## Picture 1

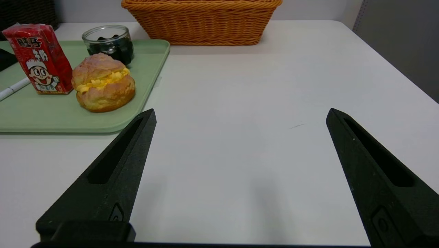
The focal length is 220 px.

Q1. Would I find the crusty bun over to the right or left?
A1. Left.

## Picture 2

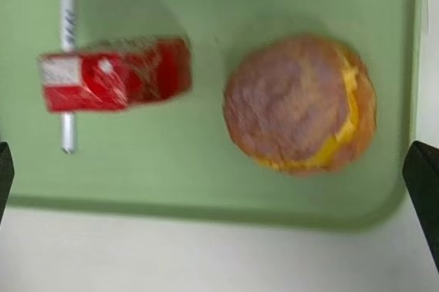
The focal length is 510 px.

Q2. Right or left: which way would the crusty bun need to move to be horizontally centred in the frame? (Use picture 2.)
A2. Left.

